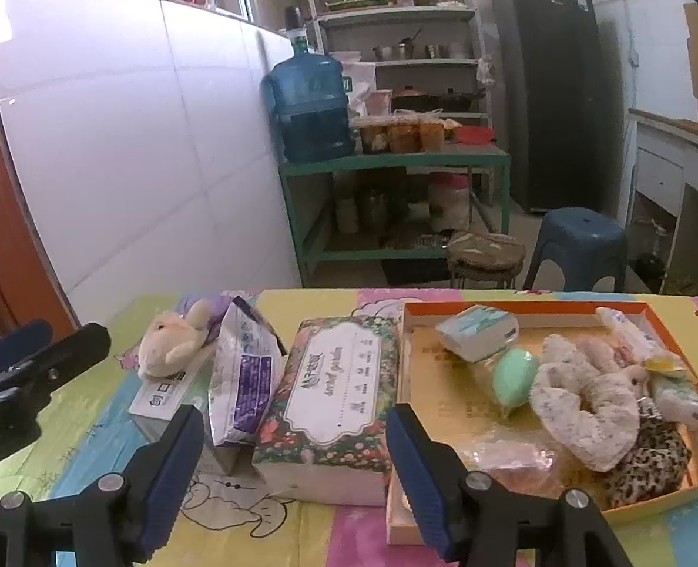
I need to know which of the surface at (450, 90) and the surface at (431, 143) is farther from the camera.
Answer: surface at (450, 90)
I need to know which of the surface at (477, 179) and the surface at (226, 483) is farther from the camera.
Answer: surface at (477, 179)
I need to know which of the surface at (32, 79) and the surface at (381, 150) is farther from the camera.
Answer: surface at (381, 150)
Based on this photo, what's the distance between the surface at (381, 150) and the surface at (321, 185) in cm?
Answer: 66
